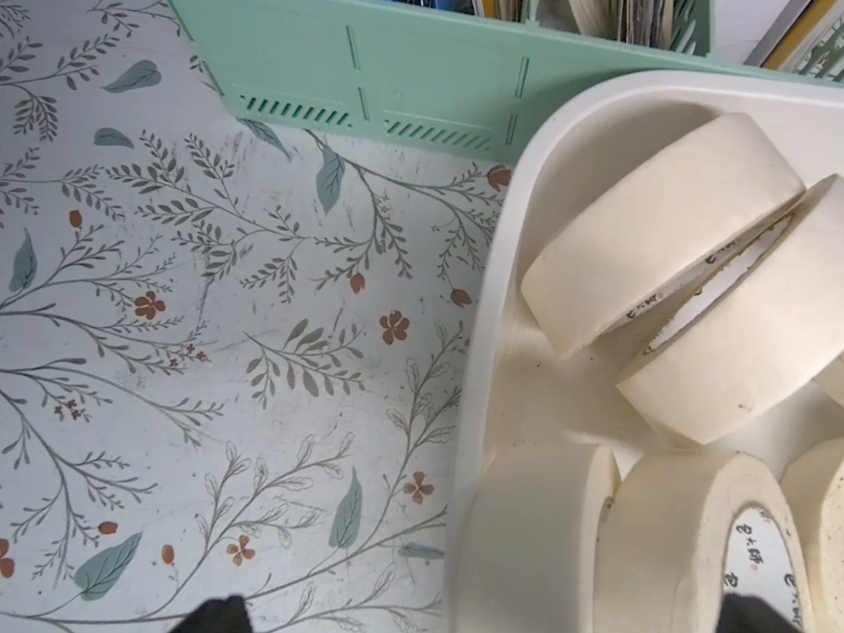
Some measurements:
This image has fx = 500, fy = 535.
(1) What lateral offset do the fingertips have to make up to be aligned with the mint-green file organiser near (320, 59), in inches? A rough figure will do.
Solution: 3 in to the left.
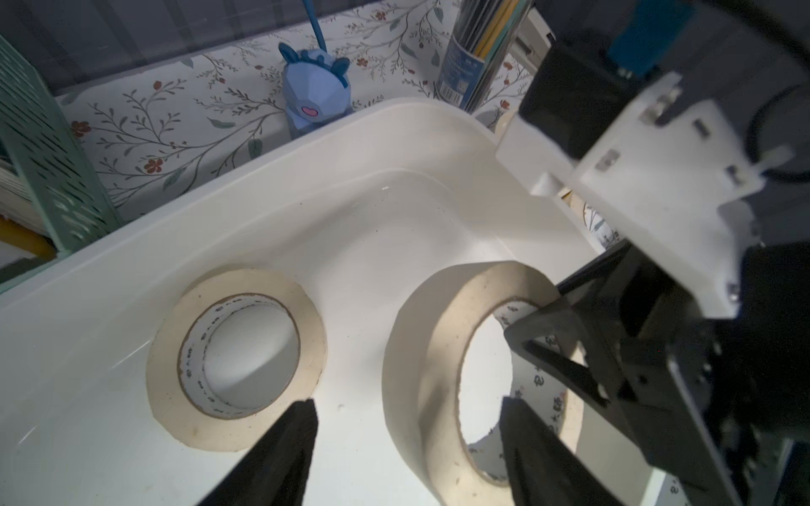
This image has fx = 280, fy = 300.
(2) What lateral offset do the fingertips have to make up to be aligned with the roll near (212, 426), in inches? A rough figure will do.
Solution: 5 in to the left.
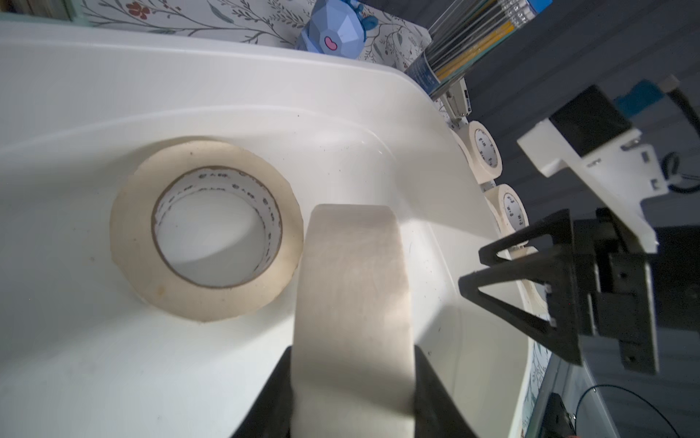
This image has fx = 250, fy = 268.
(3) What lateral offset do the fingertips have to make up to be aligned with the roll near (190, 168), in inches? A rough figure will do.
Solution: 4 in to the left.
